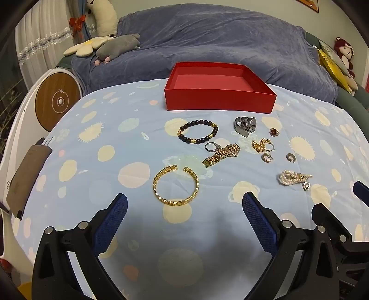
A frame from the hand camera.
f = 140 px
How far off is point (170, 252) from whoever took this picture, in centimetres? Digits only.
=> 12.8
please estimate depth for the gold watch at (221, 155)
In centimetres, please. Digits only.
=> 20.3
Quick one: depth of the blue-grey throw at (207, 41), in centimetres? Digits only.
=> 88.6
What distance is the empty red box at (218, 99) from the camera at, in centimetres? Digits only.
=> 27.1
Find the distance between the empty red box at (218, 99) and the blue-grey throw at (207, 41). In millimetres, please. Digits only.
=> 1024
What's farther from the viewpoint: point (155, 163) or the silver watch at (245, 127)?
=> silver watch at (245, 127)
